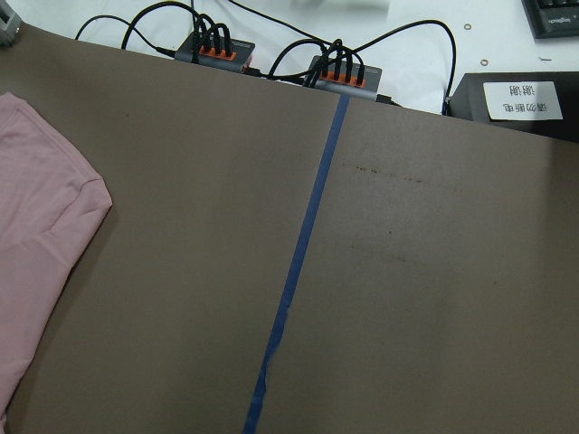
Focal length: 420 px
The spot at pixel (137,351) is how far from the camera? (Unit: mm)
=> 362 mm
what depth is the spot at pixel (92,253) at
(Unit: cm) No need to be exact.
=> 39 cm
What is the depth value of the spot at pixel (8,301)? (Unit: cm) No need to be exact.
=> 38 cm
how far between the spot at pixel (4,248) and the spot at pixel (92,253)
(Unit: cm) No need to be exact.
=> 9 cm
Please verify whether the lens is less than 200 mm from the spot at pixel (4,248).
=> No
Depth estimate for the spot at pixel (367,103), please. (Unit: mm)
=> 434 mm
